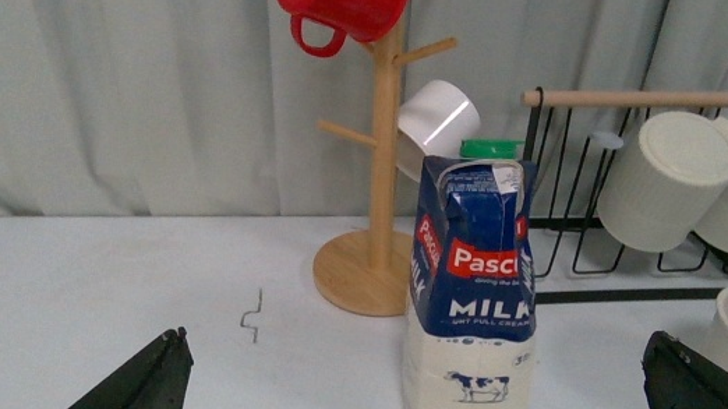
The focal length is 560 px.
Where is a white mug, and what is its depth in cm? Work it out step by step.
Position in the image: (672, 170)
Endpoints: (617, 239), (712, 120)
Size in pixels = √((712 - 617)² + (239 - 120)²) = 152 px
Real size ≈ 12.0 cm
Depth = focal length × real size / size in pixels = 560 × 12.0 / 152 = 44.2 cm
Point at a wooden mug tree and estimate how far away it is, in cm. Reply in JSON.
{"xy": [360, 271], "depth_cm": 51.8}
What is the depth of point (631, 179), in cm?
44.5
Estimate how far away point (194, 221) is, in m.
0.615
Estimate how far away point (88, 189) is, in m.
0.586
